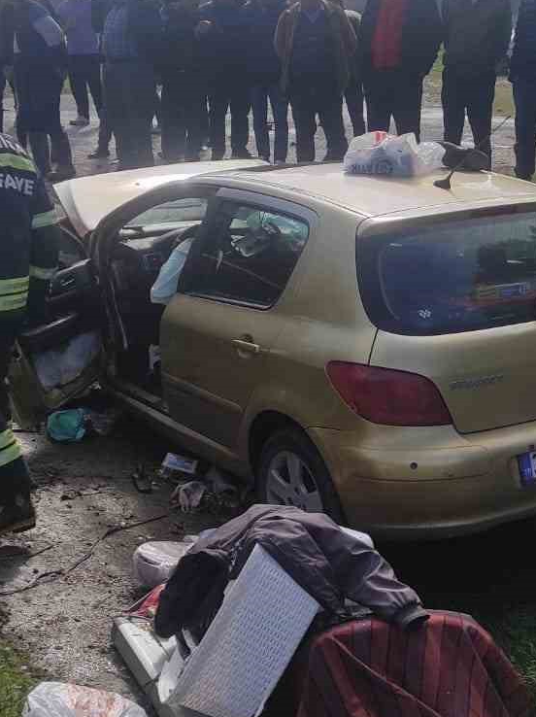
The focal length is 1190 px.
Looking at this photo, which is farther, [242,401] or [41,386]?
[41,386]

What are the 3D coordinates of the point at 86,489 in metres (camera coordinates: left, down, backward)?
(0.87, 0.63, -5.79)

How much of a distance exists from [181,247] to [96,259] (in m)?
0.65

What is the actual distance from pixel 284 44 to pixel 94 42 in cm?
371

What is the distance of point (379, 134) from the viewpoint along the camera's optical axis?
544cm

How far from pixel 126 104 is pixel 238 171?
684cm

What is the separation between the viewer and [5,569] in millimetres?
4893

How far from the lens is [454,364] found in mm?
4178

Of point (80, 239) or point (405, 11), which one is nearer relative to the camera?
point (80, 239)

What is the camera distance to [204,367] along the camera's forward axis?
5.26 metres

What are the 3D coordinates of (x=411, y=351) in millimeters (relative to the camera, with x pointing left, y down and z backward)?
(-507, -26, -4198)

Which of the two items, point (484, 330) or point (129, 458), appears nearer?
point (484, 330)

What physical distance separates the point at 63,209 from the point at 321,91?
4.50 meters

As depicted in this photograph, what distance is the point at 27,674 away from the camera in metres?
4.03

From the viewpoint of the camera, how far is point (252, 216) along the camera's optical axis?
17.2 ft

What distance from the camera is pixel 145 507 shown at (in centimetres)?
555

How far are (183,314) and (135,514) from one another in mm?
937

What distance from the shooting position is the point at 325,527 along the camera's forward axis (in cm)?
347

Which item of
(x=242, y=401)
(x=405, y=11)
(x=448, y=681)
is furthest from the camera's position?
(x=405, y=11)

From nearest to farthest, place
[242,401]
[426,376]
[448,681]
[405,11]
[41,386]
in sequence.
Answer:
[448,681] < [426,376] < [242,401] < [41,386] < [405,11]

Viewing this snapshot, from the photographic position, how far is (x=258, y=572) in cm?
329

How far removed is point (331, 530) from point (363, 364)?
0.94 m

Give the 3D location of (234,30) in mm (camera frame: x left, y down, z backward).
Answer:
(325, -3224, -11792)
